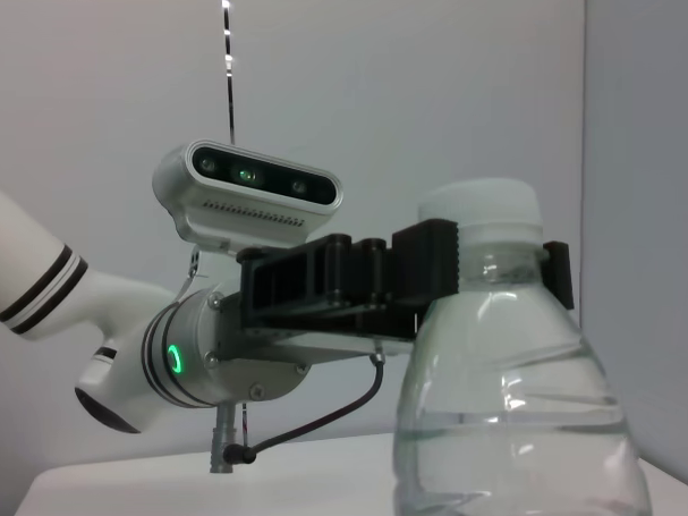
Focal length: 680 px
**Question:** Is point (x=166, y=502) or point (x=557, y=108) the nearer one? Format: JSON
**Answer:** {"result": "point (x=166, y=502)"}

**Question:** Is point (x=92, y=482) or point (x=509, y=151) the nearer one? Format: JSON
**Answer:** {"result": "point (x=92, y=482)"}

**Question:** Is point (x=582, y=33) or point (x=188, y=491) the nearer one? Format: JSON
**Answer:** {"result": "point (x=188, y=491)"}

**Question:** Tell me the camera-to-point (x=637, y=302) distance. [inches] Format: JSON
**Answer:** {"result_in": 27.9}

